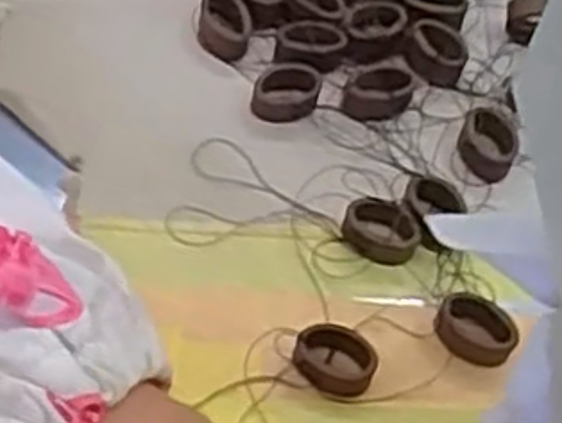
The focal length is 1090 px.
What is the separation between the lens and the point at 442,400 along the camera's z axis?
0.919 ft

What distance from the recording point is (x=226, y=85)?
1.103 feet

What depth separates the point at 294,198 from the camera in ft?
1.020

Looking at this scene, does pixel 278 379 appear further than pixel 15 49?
No

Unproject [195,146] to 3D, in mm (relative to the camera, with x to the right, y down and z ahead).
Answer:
(-25, -19, 319)

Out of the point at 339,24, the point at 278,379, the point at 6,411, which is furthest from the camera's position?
the point at 339,24

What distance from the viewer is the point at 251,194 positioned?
31.2 centimetres

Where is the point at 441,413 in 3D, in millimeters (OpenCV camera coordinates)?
(40, 51, 278)

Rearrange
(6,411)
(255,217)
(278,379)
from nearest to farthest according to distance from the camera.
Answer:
(6,411)
(278,379)
(255,217)

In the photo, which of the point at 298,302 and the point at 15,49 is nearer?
the point at 298,302

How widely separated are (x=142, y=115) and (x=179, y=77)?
0.020m

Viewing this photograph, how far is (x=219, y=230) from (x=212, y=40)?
7.0 cm

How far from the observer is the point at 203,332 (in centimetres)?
28.4

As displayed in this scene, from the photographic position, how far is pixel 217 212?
30.8cm

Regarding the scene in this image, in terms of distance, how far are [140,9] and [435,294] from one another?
135mm

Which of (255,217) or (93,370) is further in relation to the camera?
(255,217)

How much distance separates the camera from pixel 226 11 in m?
0.343

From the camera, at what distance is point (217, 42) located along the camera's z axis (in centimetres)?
34.2

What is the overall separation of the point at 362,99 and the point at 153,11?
0.075 m

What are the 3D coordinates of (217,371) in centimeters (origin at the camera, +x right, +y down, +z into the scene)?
(-1.6, 4.1, 27.6)

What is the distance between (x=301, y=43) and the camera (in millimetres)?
339

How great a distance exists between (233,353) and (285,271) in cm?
3.2

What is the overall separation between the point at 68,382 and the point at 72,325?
1.1 cm
